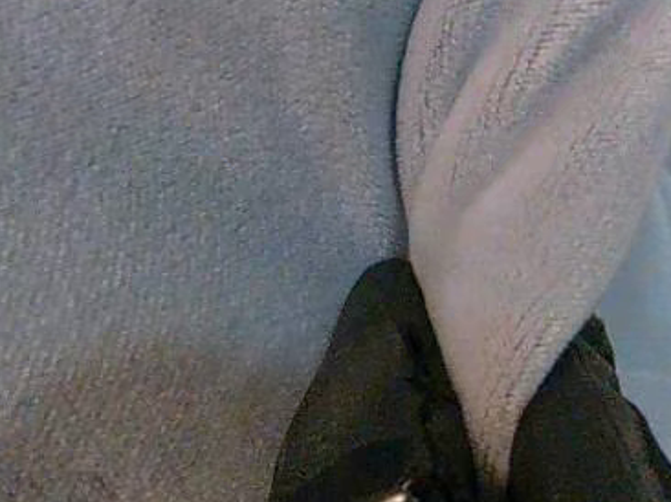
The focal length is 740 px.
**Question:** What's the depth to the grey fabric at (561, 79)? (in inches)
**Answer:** approximately 3.1 in

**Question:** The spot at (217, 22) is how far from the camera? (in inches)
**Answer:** approximately 3.2 in

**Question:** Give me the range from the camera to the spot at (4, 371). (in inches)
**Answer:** approximately 2.9 in

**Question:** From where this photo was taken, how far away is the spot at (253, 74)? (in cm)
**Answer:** approximately 8.5 cm

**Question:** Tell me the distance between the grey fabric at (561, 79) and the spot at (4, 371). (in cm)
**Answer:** approximately 6.3 cm

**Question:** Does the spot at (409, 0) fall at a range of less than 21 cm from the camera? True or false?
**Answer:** true

